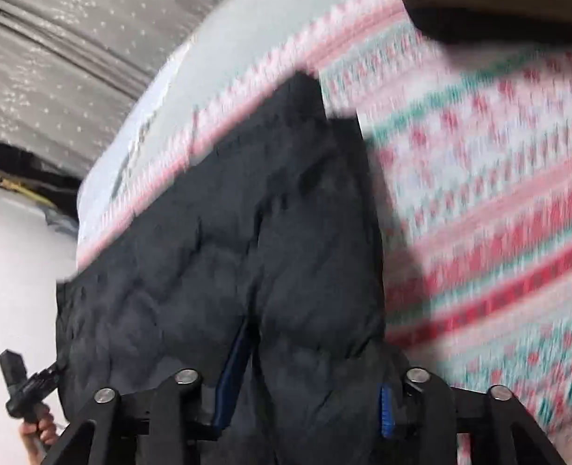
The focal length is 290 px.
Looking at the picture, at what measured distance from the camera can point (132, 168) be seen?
0.701m

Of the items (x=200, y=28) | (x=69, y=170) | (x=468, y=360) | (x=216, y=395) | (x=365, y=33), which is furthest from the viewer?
(x=69, y=170)

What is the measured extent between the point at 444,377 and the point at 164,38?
2669 mm

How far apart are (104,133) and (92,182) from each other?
3.618 feet

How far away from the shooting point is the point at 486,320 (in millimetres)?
126

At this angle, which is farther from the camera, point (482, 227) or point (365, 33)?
point (365, 33)

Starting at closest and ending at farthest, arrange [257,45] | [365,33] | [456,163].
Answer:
[456,163]
[365,33]
[257,45]

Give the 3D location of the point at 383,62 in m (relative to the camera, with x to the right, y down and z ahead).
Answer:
(0.096, -0.173, 0.242)

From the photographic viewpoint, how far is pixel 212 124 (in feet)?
1.435

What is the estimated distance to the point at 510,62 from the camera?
15.2cm

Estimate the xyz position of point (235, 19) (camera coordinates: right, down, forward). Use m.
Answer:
(-0.168, -0.672, 0.718)

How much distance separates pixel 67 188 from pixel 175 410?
8.096ft

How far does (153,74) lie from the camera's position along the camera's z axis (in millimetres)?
1954

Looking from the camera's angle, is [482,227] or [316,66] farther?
[316,66]

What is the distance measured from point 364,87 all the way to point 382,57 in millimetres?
47

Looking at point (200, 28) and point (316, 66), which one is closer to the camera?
point (316, 66)

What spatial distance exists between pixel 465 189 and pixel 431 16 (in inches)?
5.91

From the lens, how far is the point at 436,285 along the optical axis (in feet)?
0.498

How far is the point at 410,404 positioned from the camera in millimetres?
68

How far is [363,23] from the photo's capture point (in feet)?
0.954

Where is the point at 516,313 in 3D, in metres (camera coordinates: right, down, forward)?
(0.125, 0.043, 0.115)

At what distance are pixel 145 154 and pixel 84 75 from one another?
1.872 meters

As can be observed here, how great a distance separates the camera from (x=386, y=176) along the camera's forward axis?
0.656 ft
